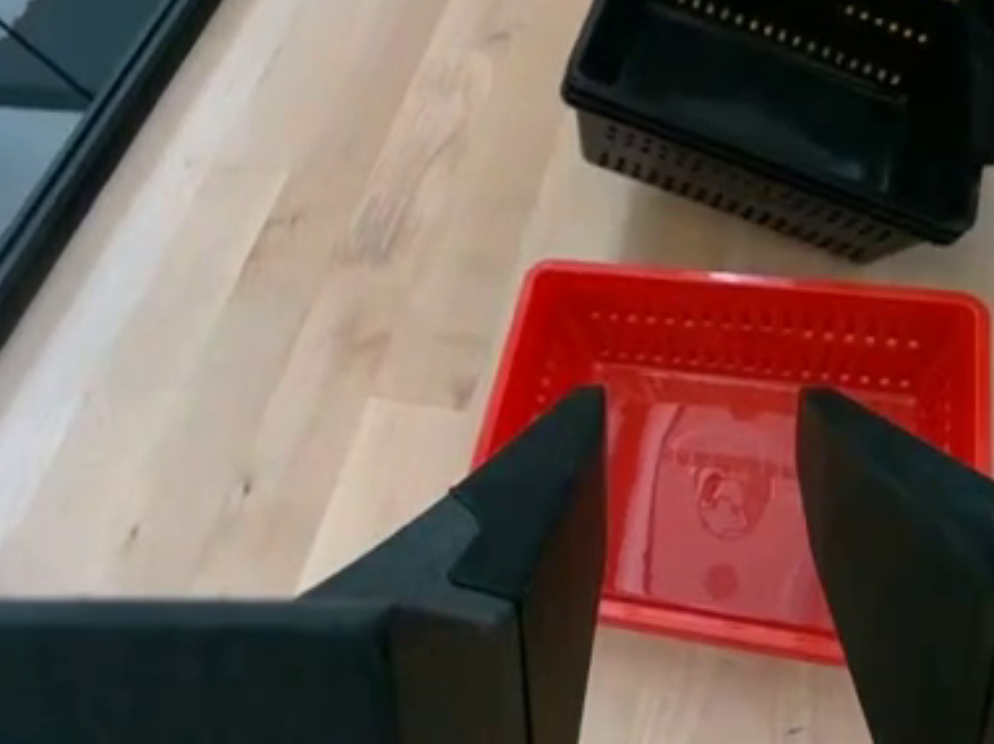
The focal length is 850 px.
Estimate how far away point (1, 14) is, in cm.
206.6
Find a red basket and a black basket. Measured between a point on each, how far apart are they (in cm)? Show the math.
Red basket: at (703, 345), depth ≈ 31.1 cm
Black basket: at (765, 92), depth ≈ 36.9 cm
Difference in the image plane ≈ 11.1 cm
Depth difference = 36.9 - 31.1 = 5.8 cm
Total distance = sqrt(difference in the image plane^2 + depth difference^2) = sqrt(11.1^2 + 5.8^2) = 12.5 cm
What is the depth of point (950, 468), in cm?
8.1
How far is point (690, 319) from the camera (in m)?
0.30
